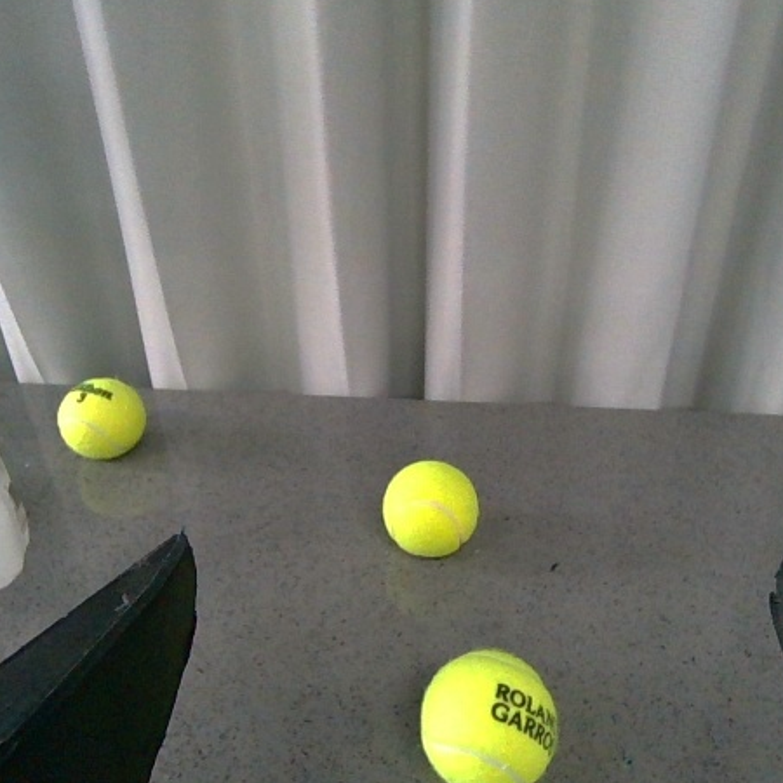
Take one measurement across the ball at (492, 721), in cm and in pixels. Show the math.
True span ≈ 6.4 cm
Edge pixels: (426, 755), (548, 694)
Span in pixels = √((548 - 426)² + (755 - 694)²) = 136 px
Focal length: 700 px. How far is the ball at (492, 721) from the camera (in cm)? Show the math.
Depth = focal length × true span / span in pixels = 700 × 6.4 / 136 = 32.9 cm
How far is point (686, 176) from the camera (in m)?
0.569
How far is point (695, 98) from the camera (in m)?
0.535
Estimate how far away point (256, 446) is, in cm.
63.5
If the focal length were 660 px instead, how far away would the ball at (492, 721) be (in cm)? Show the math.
Depth = focal length × true span / span in pixels = 660 × 6.4 / 136 = 31.1 cm
